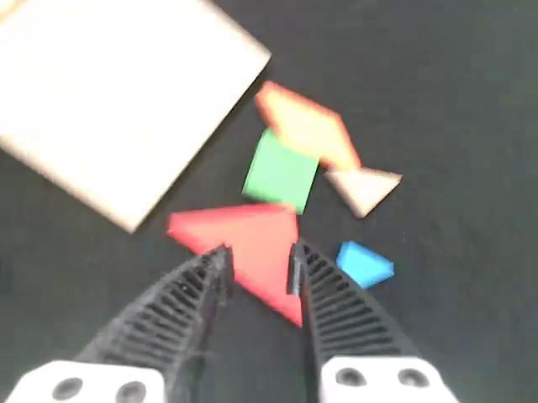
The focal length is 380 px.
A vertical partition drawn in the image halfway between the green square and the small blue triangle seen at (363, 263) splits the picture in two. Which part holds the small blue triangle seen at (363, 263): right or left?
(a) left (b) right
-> b
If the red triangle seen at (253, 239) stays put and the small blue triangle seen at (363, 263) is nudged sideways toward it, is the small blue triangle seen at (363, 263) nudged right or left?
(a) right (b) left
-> b
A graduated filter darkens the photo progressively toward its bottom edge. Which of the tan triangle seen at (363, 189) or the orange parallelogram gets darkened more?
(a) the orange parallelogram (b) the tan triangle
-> b
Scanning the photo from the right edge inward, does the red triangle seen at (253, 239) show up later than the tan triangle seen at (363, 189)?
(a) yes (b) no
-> a
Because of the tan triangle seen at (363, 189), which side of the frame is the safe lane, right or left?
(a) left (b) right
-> a
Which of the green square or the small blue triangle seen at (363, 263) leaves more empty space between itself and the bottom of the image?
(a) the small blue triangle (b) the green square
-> b
